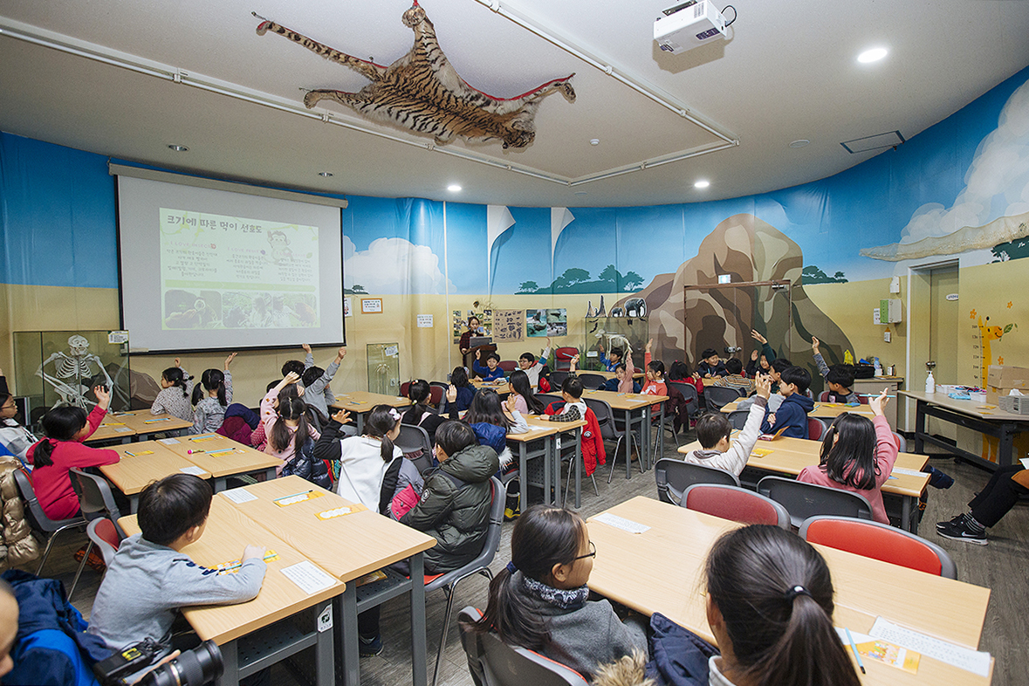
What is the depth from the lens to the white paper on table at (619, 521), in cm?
218.9
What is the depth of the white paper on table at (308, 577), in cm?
174.8
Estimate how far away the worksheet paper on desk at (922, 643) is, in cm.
132.0
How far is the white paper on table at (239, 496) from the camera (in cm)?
262.5
